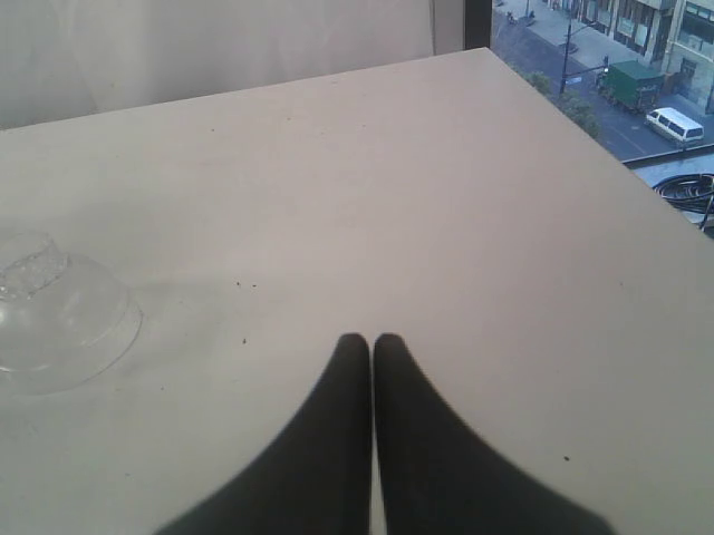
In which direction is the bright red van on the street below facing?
The van is white, not red.
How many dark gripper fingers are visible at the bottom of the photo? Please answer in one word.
Two
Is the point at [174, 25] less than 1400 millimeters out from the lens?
yes
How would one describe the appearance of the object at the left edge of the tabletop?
Transparent and dome-shaped
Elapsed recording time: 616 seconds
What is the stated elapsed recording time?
616 seconds
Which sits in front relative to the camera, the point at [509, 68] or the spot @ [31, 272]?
The closer one is the spot @ [31, 272].
